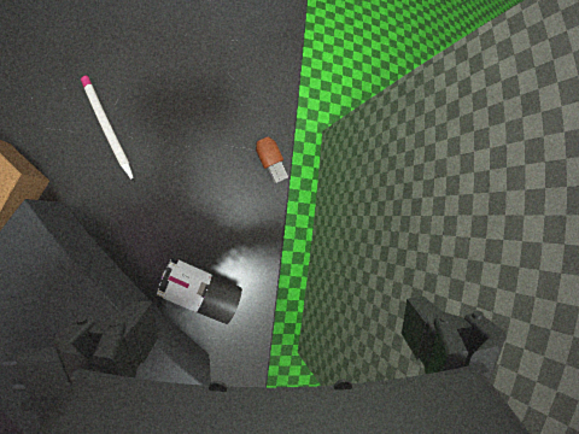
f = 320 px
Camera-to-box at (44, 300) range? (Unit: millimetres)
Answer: 167 mm
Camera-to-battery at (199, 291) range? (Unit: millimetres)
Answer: 229 mm
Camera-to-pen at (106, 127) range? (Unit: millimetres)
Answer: 232 mm
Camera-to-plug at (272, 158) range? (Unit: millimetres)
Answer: 263 mm
